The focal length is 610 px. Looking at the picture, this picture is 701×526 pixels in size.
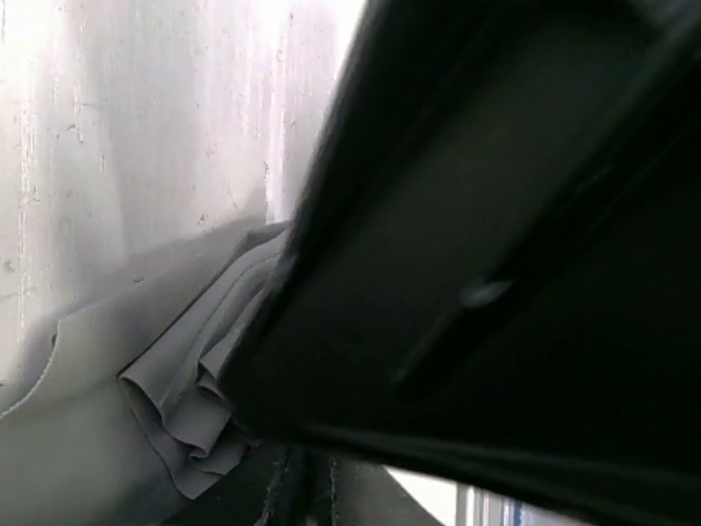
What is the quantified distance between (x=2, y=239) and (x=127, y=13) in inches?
1.89

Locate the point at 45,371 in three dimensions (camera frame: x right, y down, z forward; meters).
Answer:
(-0.051, 0.018, 0.099)

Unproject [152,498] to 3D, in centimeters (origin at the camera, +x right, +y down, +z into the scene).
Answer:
(-3.8, 4.5, 11.3)

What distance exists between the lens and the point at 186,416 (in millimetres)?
116

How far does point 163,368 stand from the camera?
0.371 ft

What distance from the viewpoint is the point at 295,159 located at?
0.155 metres

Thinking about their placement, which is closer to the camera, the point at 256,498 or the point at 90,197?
the point at 256,498

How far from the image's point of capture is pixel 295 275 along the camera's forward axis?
0.075m

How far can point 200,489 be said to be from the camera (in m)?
0.120

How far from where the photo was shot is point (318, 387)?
0.254ft

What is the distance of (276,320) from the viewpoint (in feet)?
0.256

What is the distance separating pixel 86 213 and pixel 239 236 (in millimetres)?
39

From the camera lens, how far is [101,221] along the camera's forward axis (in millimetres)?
109

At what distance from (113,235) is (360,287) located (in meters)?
0.059

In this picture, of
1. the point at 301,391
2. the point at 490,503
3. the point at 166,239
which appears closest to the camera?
the point at 301,391

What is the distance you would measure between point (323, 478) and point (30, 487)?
47 mm

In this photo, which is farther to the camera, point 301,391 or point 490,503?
point 490,503

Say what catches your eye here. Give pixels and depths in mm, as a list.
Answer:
- underwear (82, 449): 102 mm
